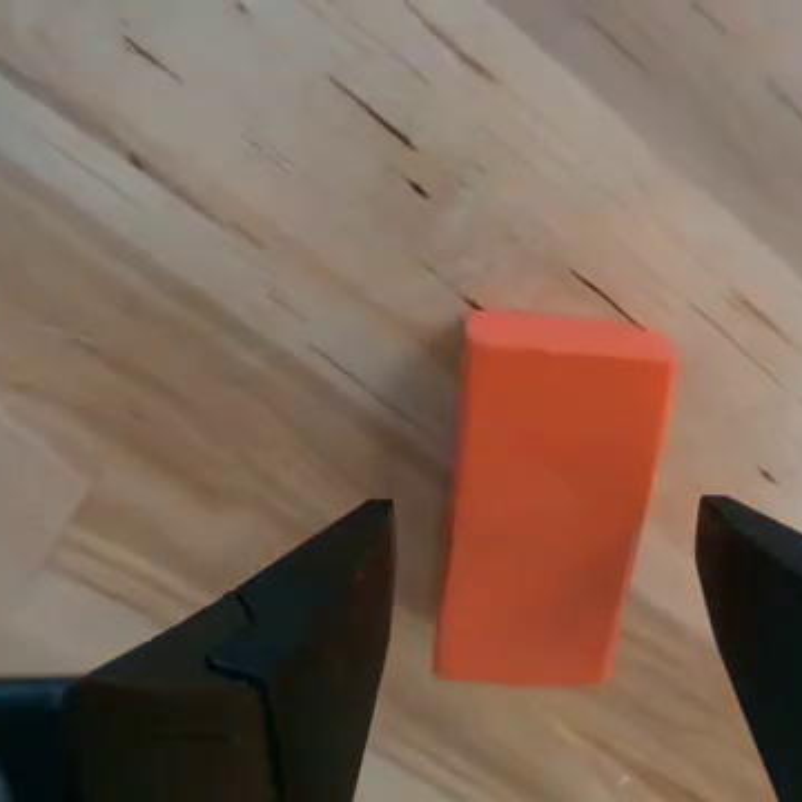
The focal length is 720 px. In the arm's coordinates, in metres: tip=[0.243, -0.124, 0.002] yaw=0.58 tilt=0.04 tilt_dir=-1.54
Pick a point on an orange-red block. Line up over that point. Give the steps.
Orange-red block: pixel (551, 495)
Going straight down, the gripper lands at: (553, 525)
Offset right in the image: about -0.001 m
Offset up in the image: about 0.006 m
Image right, in the arm's axes = (cos(yaw), sin(yaw)) = (cos(0.58), sin(0.58)) = (0.836, 0.548)
Image up, in the arm's axes = (-sin(yaw), cos(yaw)) = (-0.548, 0.836)
Move = offset right * image right + offset up * image up = -0.001 * (0.836, 0.548) + 0.006 * (-0.548, 0.836) = (-0.004, 0.004) m
New position = tip + move = (0.243, -0.124) + (-0.004, 0.004) = (0.239, -0.120) m
Distance to move = sqrt((-0.004)^2 + 0.004^2) = 0.006 m
Lined up before moving (within 0.02 m)? 0.006 < 0.02, so yes
